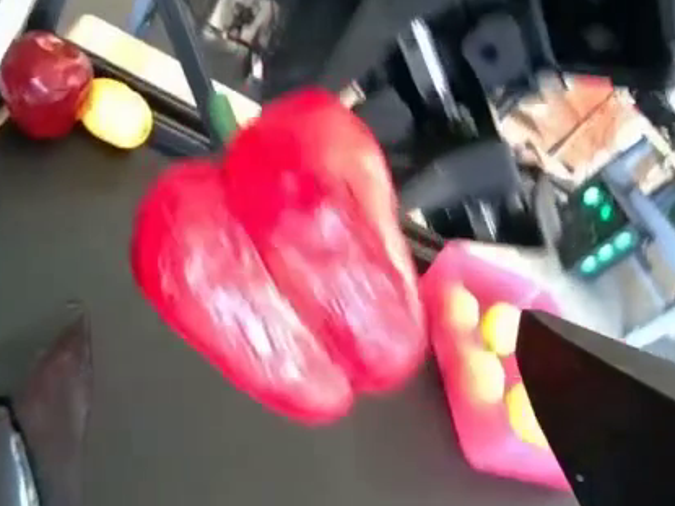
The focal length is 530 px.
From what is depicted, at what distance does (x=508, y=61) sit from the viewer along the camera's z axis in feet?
0.616

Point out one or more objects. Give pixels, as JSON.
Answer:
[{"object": "pepper", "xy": [280, 254]}]

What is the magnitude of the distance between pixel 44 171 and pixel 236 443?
27.9 cm

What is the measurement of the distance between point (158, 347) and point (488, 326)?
1.367ft

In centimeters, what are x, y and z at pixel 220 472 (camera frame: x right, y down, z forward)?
(-8.2, 15.3, 36.3)

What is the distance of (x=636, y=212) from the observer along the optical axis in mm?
3562

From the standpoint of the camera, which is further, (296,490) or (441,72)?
(296,490)

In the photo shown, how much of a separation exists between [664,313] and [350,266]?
3.919 m

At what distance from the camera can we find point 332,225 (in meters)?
0.120

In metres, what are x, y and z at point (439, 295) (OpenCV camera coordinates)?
(0.118, 0.049, 0.633)

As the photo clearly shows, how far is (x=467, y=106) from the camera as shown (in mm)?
197

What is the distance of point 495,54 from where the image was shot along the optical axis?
186 mm

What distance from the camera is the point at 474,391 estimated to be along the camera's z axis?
1.772 ft

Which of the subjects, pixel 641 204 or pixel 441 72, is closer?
pixel 441 72

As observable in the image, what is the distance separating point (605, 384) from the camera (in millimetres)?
84

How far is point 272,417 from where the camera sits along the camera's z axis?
419mm

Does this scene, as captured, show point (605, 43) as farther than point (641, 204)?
No

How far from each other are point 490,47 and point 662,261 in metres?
3.879
